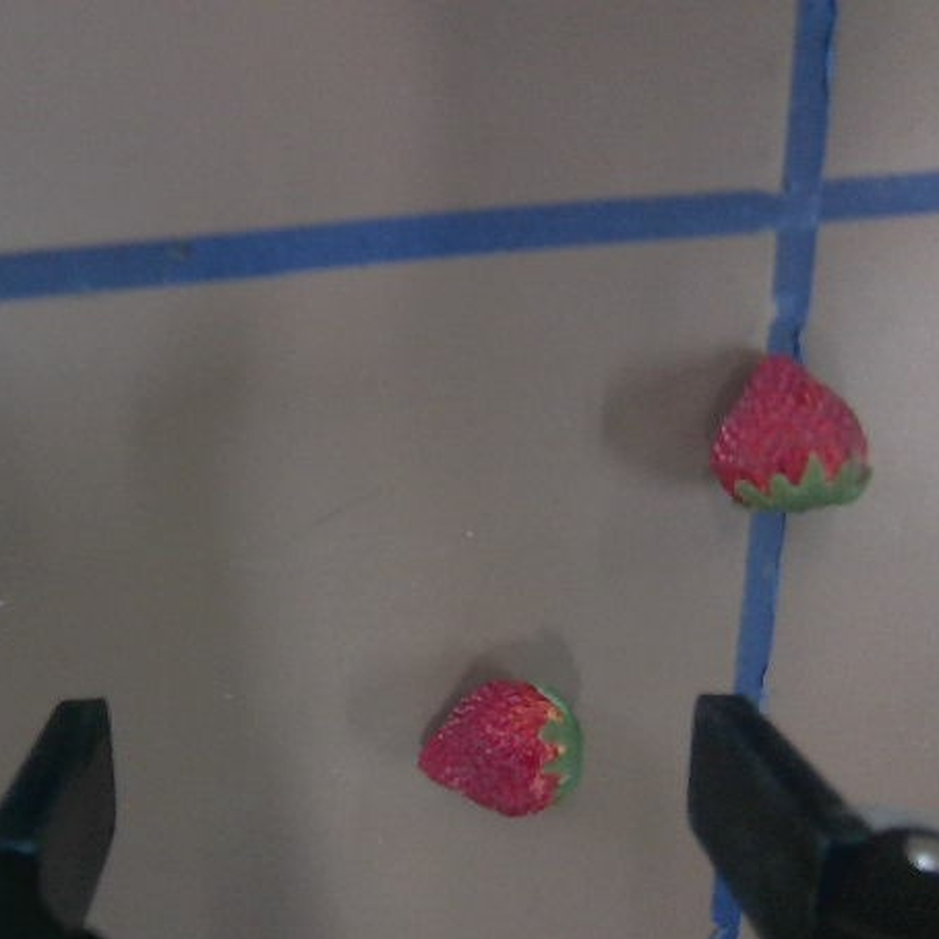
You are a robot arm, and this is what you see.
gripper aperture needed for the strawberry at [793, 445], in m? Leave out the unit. 0.031
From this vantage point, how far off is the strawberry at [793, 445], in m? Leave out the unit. 0.207
